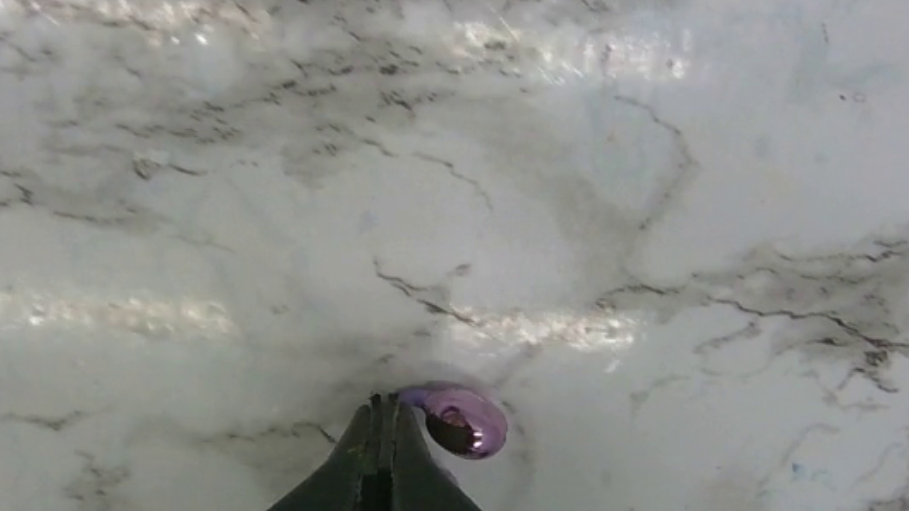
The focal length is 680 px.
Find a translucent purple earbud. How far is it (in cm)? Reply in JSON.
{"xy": [465, 422], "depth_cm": 15.0}
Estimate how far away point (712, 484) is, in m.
0.168
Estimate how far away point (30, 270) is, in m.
0.136
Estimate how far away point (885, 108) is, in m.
0.141
